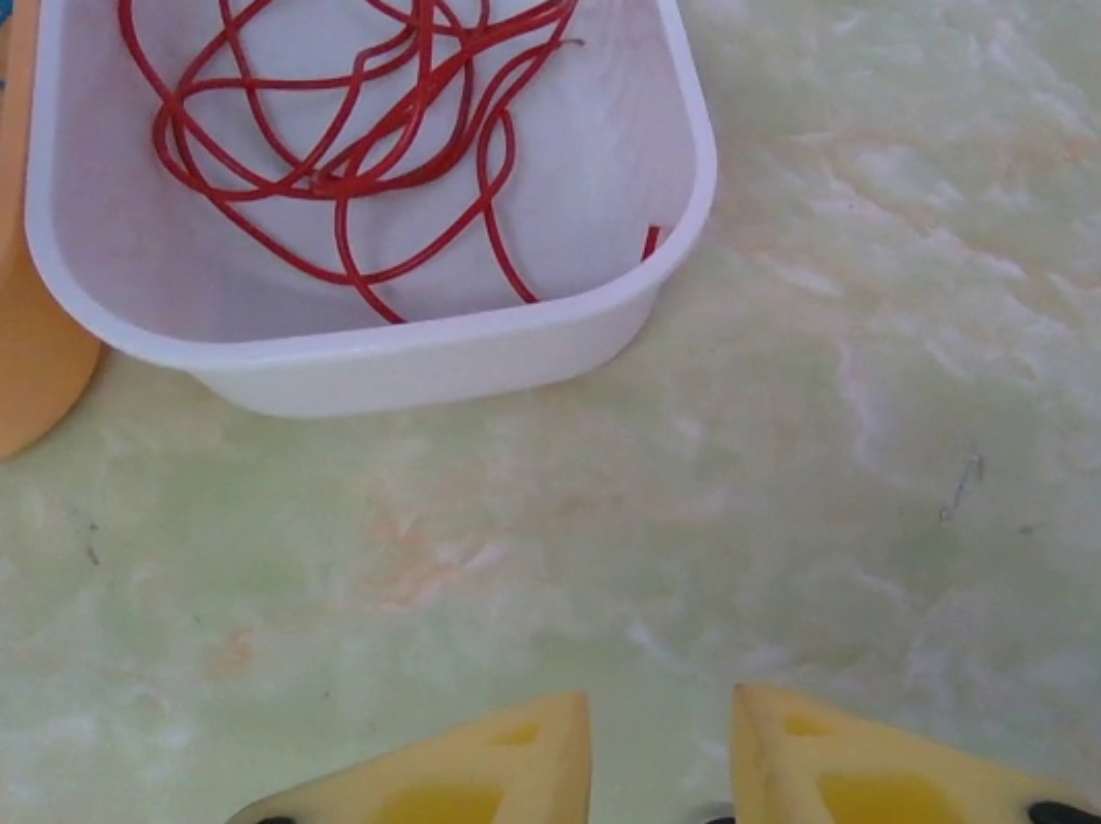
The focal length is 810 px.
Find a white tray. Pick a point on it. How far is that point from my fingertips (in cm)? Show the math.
Where the fingertips would meet: at (661, 727), depth ≈ 9.3 cm
White tray: at (682, 143), depth ≈ 21.5 cm
Forward = object depth − fingertip depth = 21.5 − 9.3 = 12.2 cm
Right of the fingertips ≈ 0.8 cm
Down from the fingertips ≈ -10.8 cm
Straight-line distance = √(forward² + right² + down²) = √(12.2² + 0.8² + (-10.8)²) = 16.3 cm
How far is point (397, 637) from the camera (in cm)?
21.6
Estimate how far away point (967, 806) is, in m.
0.064
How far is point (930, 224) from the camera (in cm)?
28.3
